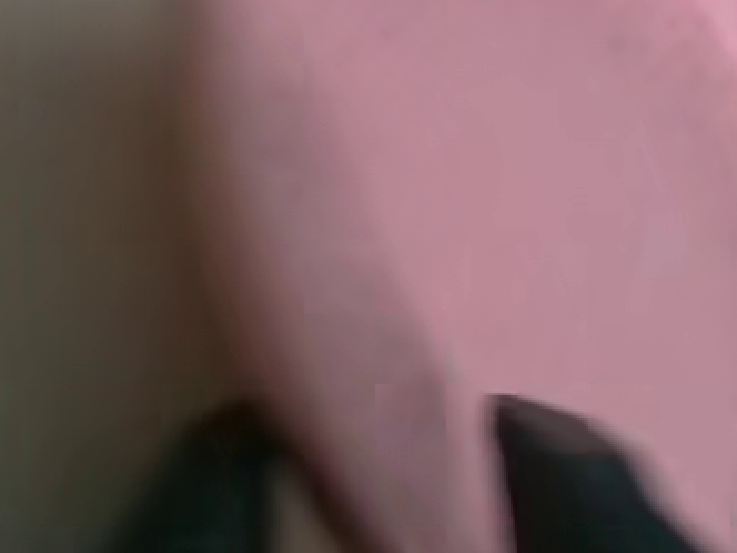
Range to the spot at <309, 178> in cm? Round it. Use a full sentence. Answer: The spot at <309, 178> lies at roughly 12 centimeters from the camera.
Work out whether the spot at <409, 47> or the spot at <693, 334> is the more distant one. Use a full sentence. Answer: When the spot at <409, 47> and the spot at <693, 334> are compared by camera distance, the farther is the spot at <693, 334>.
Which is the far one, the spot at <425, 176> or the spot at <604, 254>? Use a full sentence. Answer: In terms of distance to the camera, between the spot at <425, 176> and the spot at <604, 254> the larger belongs to the spot at <604, 254>.
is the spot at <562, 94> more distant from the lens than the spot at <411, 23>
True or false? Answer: true
